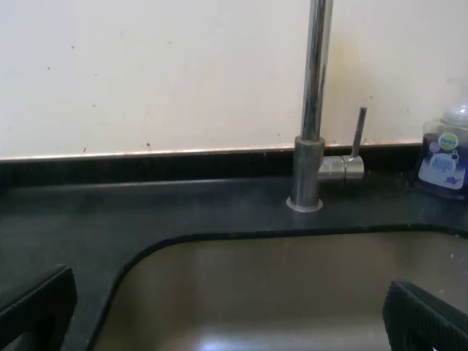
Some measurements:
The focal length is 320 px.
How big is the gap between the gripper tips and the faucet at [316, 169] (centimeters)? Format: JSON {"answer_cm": 31.4}
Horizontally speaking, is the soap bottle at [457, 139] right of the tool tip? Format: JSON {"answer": true}
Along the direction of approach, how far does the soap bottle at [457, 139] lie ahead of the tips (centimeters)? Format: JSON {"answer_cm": 31.7}
